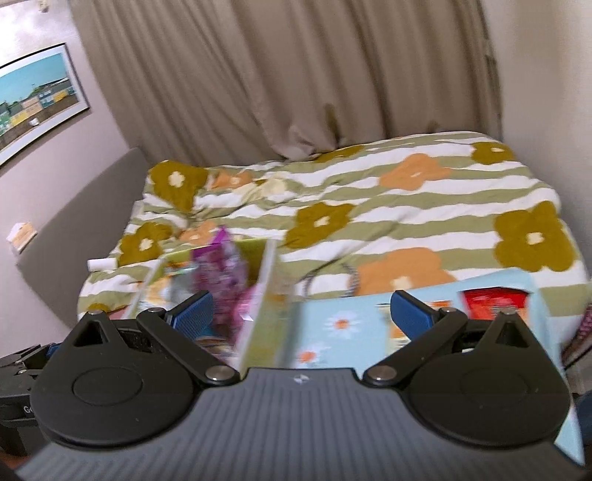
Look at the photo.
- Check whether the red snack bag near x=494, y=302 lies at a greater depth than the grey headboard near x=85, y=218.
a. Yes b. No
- b. No
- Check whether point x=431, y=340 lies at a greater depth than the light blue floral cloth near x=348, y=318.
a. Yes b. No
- b. No
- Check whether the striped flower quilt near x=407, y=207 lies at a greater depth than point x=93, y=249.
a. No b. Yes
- a. No
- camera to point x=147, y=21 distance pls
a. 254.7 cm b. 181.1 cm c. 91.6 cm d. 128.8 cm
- c. 91.6 cm
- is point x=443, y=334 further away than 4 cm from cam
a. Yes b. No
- a. Yes
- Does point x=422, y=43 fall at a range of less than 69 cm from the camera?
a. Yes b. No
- b. No
